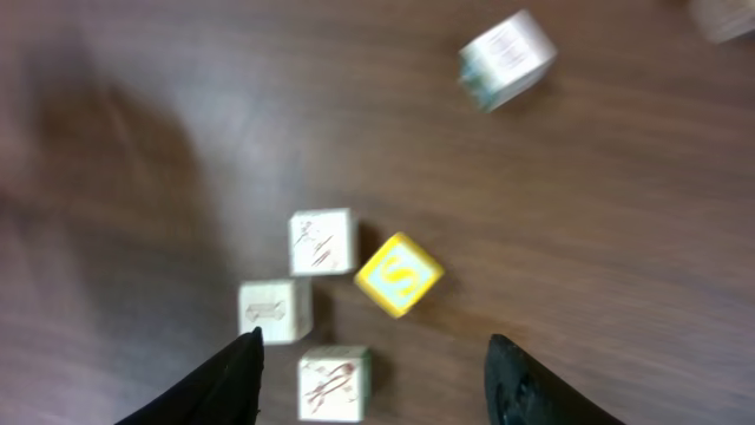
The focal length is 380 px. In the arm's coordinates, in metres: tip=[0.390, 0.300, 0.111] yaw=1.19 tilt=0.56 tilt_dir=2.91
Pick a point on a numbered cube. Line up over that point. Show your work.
Numbered cube: at (399, 273)
Spot straight below the gripper: (392, 308)
Error right in the image ≈ 0.003 m
Error up in the image ≈ 0.016 m
Image right, in the arm's axes = (cos(yaw), sin(yaw)) = (cos(1.19), sin(1.19)) = (0.372, 0.928)
Image up, in the arm's axes = (-sin(yaw), cos(yaw)) = (-0.928, 0.372)
Move = error right * image right + error up * image up = 0.003 * (0.372, 0.928) + 0.016 * (-0.928, 0.372) = (-0.014, 0.009) m
New position = tip + move = (0.390, 0.300) + (-0.014, 0.009) = (0.376, 0.309) m
Distance to move = sqrt((-0.014)^2 + 0.009^2) = 0.017 m
Lined up to begin with (within 0.02 m)? 0.017 < 0.02, so yes
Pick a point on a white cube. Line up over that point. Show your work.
White cube: at (274, 300)
Spot straight below the gripper: (392, 308)
Error right in the image ≈ -0.058 m
Error up in the image ≈ 0.003 m
Image right, in the arm's axes = (cos(yaw), sin(yaw)) = (cos(1.19), sin(1.19)) = (0.372, 0.928)
Image up, in the arm's axes = (-sin(yaw), cos(yaw)) = (-0.928, 0.372)
Move = error right * image right + error up * image up = -0.058 * (0.372, 0.928) + 0.003 * (-0.928, 0.372) = (-0.024, -0.053) m
New position = tip + move = (0.390, 0.300) + (-0.024, -0.053) = (0.366, 0.247) m
Distance to move = sqrt((-0.024)^2 + (-0.053)^2) = 0.058 m
Lined up to begin with (within 0.02 m)? 0.058 >= 0.02, so no
